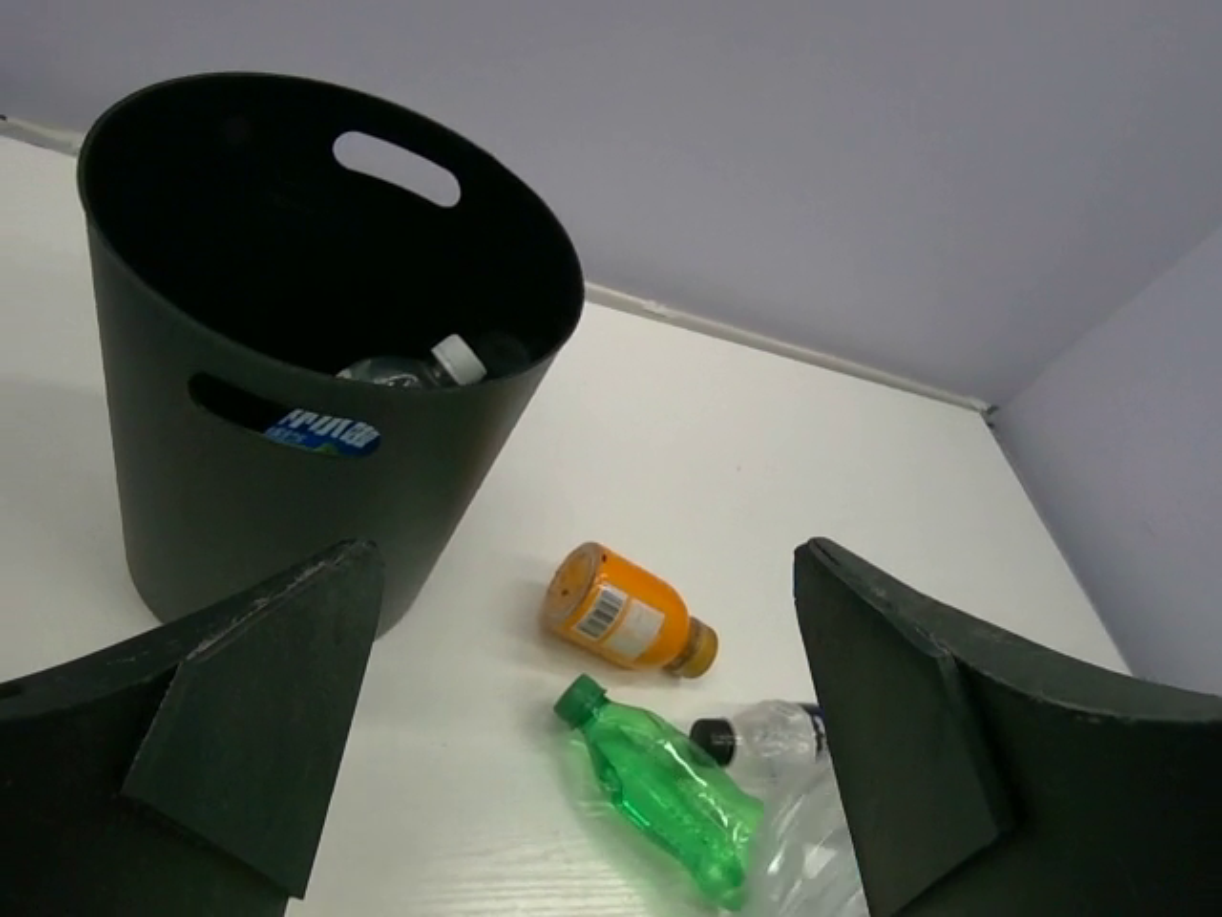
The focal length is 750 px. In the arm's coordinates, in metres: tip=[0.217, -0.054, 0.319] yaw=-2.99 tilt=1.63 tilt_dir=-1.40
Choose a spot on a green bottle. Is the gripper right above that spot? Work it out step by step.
Green bottle: at (655, 774)
Spot straight below the gripper: (334, 904)
Error right in the image ≈ 0.158 m
Error up in the image ≈ 0.072 m
Image right, in the arm's axes = (cos(yaw), sin(yaw)) = (cos(-2.99), sin(-2.99)) = (-0.989, -0.151)
Image up, in the arm's axes = (-sin(yaw), cos(yaw)) = (0.151, -0.989)
Move = error right × image right + error up × image up = 0.158 × (-0.989, -0.151) + 0.072 × (0.151, -0.989) = (-0.145, -0.095) m
Goal = tip + move = (0.217, -0.054) + (-0.145, -0.095) = (0.072, -0.149) m
Distance to move = √((-0.145)² + (-0.095)²) = 0.173 m
Lined up (within 0.02 m)? 0.173 ≥ 0.02, so no
